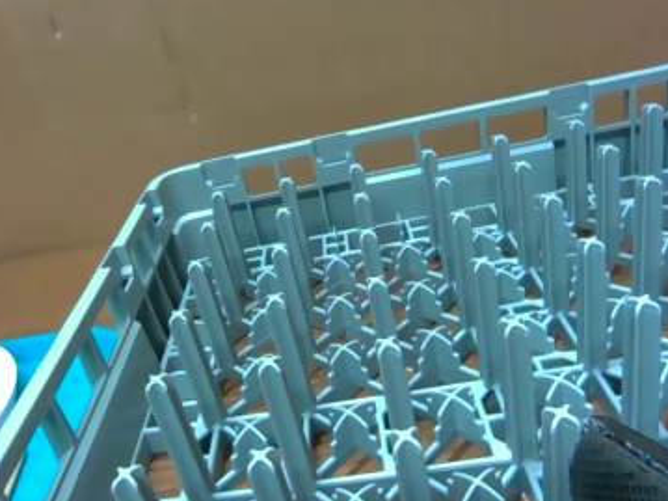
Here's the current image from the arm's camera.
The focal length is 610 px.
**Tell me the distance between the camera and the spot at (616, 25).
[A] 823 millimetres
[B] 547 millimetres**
B

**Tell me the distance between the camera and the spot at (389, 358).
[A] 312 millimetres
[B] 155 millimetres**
A

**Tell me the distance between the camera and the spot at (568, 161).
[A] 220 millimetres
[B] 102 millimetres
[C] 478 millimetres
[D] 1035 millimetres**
C

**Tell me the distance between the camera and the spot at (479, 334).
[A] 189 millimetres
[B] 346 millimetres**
B

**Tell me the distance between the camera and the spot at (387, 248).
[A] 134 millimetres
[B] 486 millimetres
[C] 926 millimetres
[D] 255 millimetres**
B

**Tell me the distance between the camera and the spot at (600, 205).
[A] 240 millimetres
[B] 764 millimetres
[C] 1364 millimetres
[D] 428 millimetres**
D

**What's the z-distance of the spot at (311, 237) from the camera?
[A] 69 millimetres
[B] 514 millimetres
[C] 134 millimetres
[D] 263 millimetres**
B

